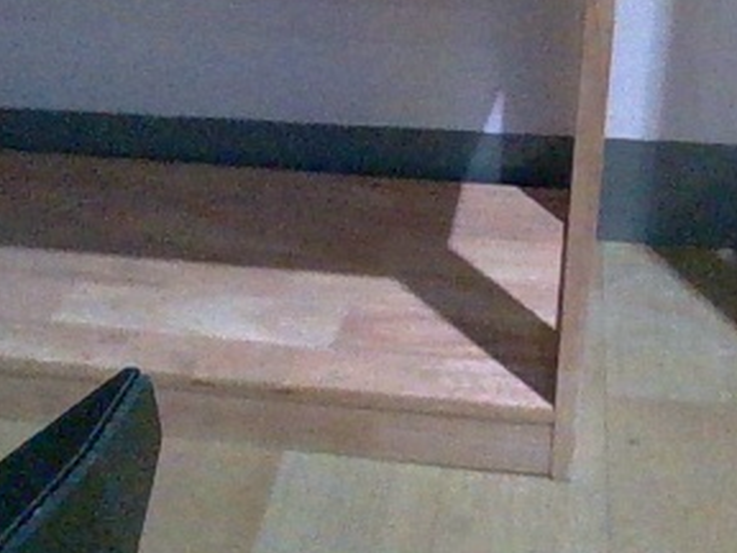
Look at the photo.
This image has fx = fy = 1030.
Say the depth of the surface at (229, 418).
Its depth is about 79.0 cm.

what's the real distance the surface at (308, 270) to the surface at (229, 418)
That's roughly 14.4 cm.

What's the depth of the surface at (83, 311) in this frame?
Somewhere near 83.3 cm.

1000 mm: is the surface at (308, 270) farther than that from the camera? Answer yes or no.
No

